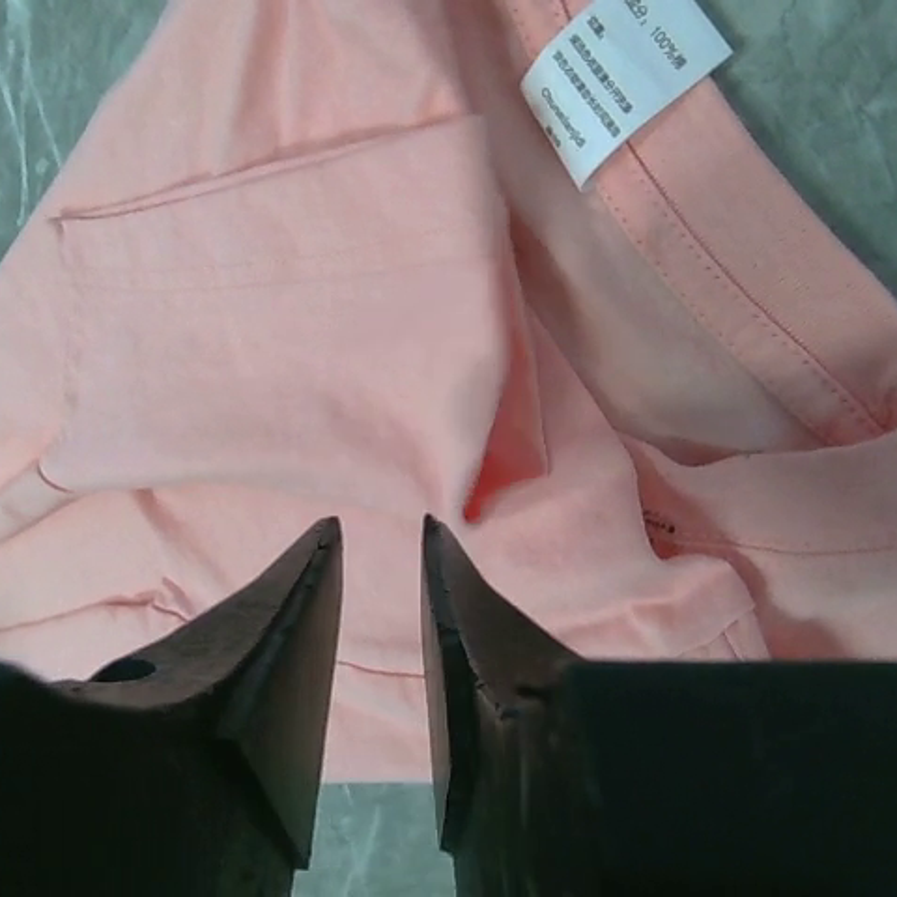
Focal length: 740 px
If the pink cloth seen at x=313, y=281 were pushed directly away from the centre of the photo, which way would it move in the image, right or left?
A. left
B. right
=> A
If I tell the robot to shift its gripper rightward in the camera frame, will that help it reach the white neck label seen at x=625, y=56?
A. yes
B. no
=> A
